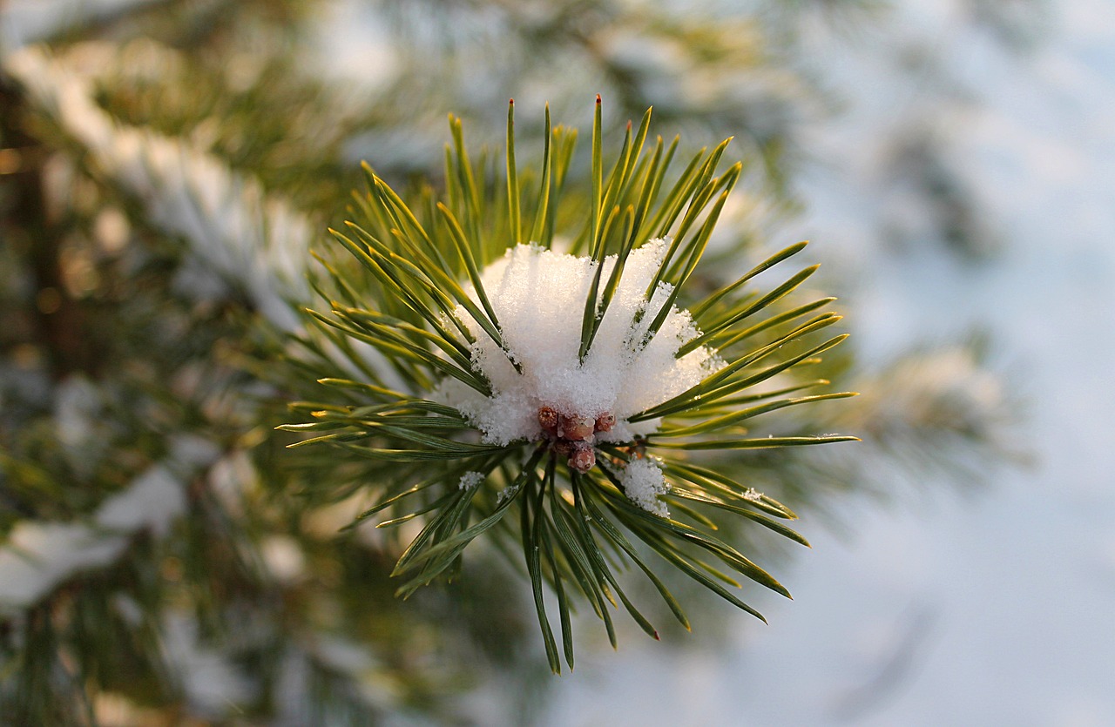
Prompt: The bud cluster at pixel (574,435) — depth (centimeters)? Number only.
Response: 10.8

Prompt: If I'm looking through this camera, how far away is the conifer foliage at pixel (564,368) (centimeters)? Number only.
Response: 10.8

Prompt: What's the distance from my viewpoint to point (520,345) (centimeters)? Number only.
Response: 10.8

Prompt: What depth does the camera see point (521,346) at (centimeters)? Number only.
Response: 10.8

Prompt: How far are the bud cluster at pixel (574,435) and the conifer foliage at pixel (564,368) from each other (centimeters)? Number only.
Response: 0.9

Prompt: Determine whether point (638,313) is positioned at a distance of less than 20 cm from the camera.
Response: yes

